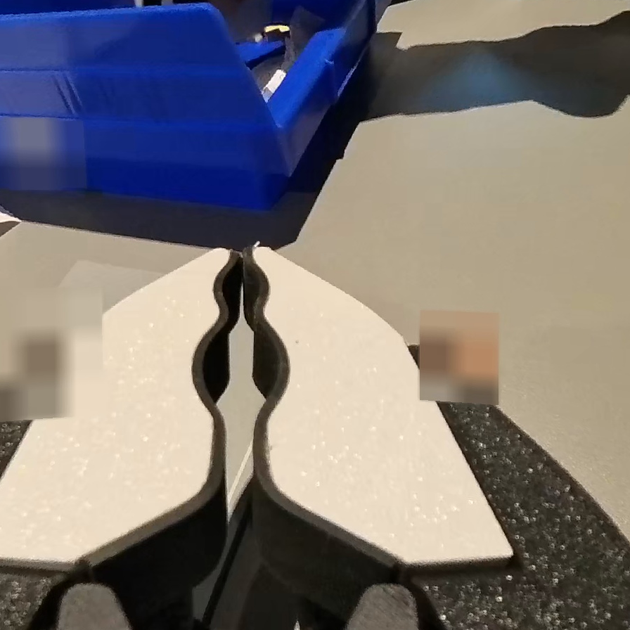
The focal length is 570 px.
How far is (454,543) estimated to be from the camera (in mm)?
68

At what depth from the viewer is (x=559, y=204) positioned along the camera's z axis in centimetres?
25.6

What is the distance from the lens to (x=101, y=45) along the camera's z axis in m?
0.212

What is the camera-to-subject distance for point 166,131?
245mm

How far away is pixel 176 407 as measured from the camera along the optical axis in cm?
8.1

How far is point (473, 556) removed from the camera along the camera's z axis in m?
0.067

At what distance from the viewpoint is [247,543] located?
6.85 inches

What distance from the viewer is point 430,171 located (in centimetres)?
28.2
